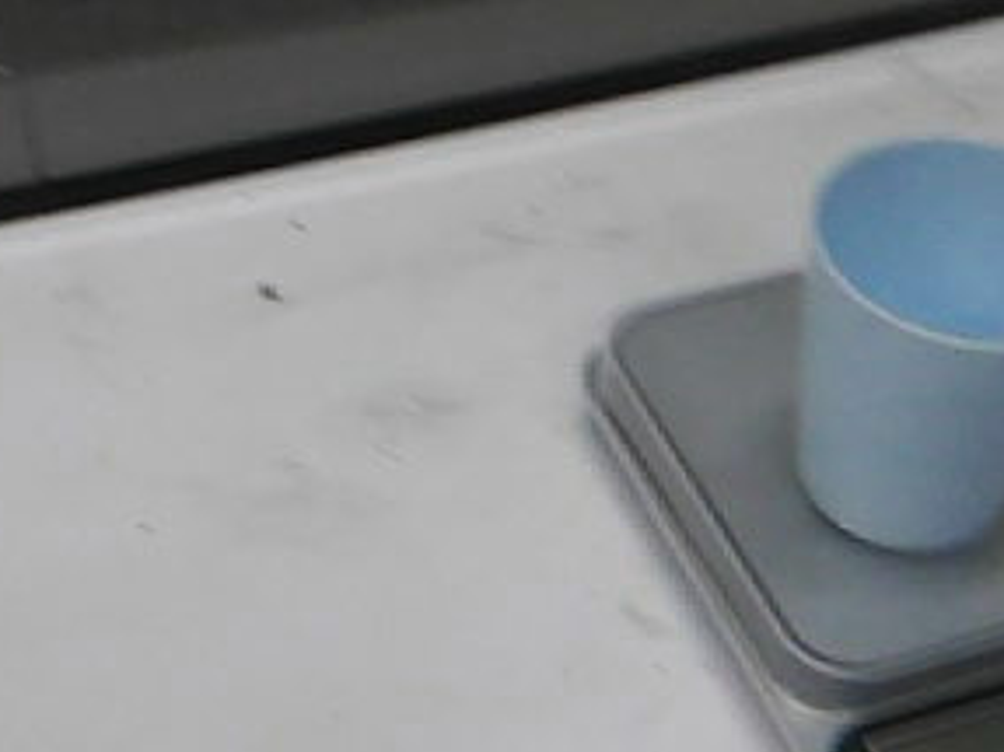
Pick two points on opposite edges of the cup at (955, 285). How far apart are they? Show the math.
True size ~ 10.3 cm
Edge pixels: (870, 541), (1002, 147)
Size in the image = sqrt((1002 - 870)**2 + (541 - 147)**2) = 416 px
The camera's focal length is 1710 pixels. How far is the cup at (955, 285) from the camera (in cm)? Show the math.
Distance from the camera = focal length * true size / size in the image = 1710 * 10.3 / 416 = 42.3 cm
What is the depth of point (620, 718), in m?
0.463
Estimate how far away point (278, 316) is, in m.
0.560
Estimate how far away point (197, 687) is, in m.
0.463
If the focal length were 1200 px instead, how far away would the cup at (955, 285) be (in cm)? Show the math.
Distance from the camera = focal length * true size / size in the image = 1200 * 10.3 / 416 = 29.7 cm
